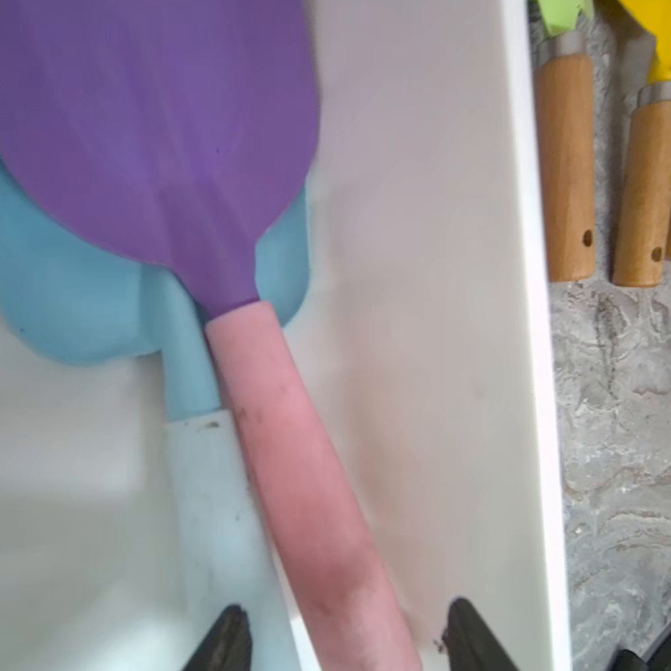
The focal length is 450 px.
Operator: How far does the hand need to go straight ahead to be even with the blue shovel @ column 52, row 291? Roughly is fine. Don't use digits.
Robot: twenty-five millimetres
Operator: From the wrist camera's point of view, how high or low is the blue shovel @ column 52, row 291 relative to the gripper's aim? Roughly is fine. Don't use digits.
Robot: up sixty millimetres
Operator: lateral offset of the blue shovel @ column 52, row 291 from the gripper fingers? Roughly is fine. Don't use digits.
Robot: left sixty millimetres
